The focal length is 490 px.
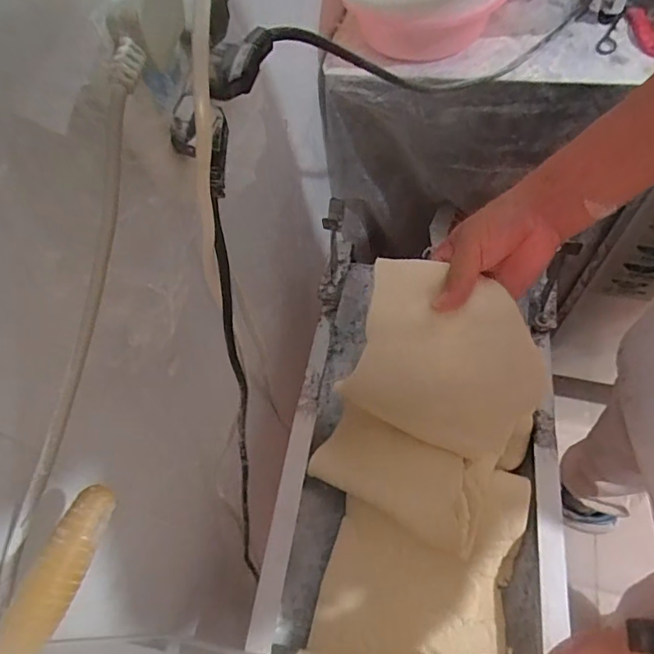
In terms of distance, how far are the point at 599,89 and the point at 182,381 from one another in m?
0.703

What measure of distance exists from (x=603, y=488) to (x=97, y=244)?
101.1cm

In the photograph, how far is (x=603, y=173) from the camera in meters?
0.414

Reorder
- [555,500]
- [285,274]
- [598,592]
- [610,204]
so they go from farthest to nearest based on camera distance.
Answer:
[598,592] → [285,274] → [555,500] → [610,204]

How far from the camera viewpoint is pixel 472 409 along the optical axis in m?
0.539

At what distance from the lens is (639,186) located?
1.364 feet

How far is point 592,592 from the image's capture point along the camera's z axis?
1.094 m

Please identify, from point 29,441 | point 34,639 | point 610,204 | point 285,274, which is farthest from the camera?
point 285,274

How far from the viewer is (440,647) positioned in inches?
22.95

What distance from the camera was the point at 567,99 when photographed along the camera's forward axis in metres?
0.725

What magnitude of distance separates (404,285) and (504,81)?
0.455m

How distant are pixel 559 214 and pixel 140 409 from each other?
0.400 m

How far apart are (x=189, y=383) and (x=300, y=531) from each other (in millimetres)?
293

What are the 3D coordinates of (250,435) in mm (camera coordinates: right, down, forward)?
(-123, 174, 789)

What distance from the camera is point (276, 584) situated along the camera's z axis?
604 mm

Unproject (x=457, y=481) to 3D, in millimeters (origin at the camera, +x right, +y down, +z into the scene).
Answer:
(165, 196, 624)

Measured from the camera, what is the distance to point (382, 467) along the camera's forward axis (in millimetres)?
630

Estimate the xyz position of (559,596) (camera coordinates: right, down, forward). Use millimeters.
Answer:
(260, 301, 551)

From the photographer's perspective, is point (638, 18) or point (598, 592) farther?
point (598, 592)

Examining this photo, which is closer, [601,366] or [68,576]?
[68,576]

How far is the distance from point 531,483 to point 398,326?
1.098 feet

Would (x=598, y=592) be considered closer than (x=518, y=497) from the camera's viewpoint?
No

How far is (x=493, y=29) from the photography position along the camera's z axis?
75.4 cm
